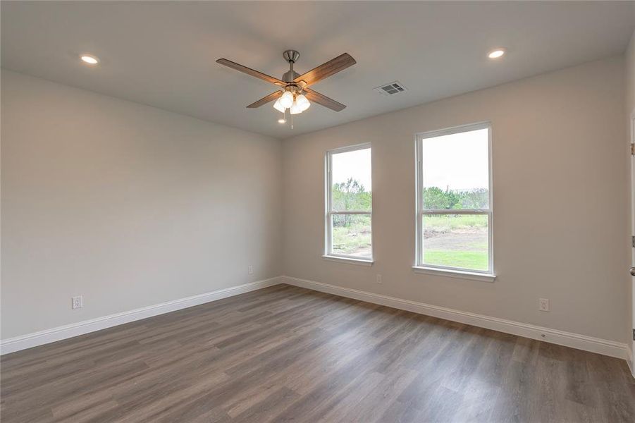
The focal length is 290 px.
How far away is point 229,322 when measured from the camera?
355 cm

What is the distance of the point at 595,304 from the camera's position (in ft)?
8.90

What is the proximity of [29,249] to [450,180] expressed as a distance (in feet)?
15.7

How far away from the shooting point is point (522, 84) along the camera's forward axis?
3.08 m

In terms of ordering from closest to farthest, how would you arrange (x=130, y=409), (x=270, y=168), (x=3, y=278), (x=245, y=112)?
(x=130, y=409)
(x=3, y=278)
(x=245, y=112)
(x=270, y=168)

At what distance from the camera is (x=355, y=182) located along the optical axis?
4.67 metres

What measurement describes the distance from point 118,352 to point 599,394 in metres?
4.09

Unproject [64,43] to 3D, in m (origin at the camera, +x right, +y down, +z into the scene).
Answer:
(-2.12, -1.41, 2.39)

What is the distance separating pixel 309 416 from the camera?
6.22 feet

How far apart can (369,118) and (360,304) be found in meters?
2.79

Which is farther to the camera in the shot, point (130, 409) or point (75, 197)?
point (75, 197)

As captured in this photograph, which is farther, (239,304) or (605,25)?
(239,304)

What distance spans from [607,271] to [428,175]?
1.99m

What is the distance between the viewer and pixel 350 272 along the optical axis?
4.57 m

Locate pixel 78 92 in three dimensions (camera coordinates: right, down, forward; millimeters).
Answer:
(-2709, -1347, 3248)

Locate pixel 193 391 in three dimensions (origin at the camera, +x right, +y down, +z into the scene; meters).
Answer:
(-0.94, 1.37, 2.18)

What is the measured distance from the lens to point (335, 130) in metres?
4.77

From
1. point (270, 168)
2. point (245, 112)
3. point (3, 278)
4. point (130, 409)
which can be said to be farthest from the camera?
point (270, 168)

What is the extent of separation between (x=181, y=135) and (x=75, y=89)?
1222 millimetres

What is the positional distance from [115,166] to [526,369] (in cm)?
478

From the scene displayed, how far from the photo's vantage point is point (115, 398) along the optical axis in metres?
2.10

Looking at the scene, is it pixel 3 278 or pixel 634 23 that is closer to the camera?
pixel 634 23

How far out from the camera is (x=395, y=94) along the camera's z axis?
11.4 ft
